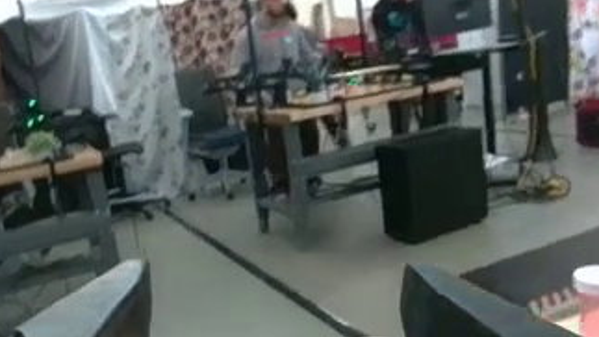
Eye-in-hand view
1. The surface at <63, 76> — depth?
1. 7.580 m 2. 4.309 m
2
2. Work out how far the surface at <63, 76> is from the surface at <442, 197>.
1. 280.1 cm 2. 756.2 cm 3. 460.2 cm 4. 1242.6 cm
1
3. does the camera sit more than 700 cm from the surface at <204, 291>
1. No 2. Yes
1
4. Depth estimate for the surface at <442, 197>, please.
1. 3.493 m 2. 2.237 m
1
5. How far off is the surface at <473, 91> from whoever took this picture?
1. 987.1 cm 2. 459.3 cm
2
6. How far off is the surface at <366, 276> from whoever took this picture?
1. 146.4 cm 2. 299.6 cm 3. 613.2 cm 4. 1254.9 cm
2
